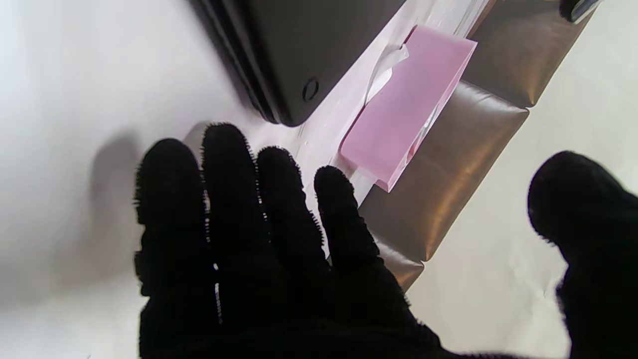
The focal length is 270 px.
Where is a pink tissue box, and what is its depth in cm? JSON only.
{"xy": [395, 121], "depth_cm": 26.3}
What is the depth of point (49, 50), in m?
0.067
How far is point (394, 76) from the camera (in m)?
0.271
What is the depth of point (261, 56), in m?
0.101
